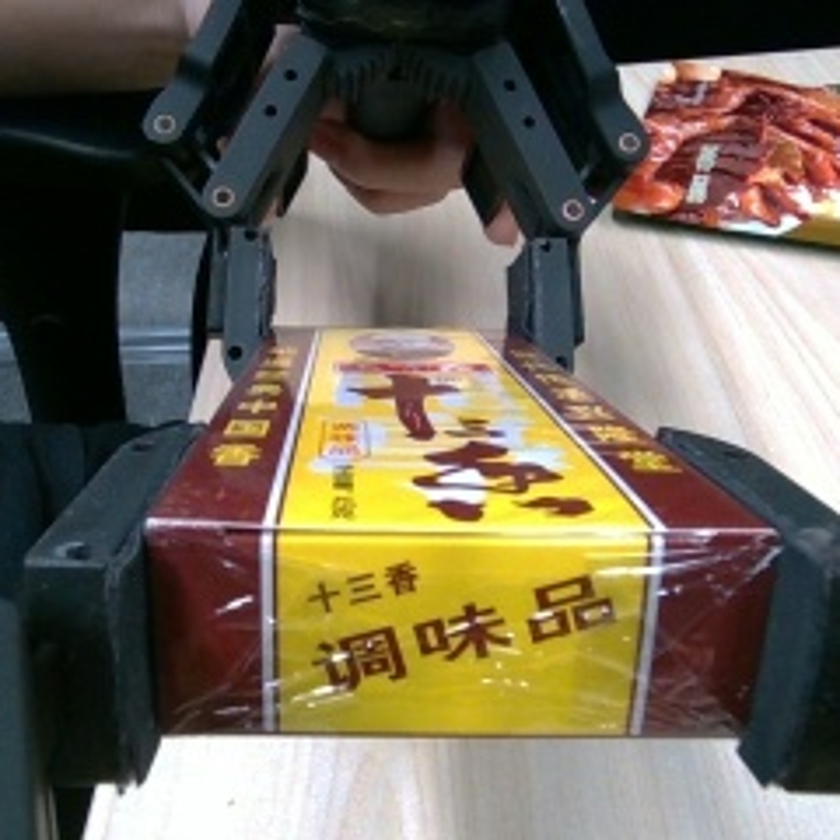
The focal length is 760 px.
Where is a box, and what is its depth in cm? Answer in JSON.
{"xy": [453, 565], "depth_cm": 6.7}
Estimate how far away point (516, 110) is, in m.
0.178
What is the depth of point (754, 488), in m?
0.080
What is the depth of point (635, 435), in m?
0.094
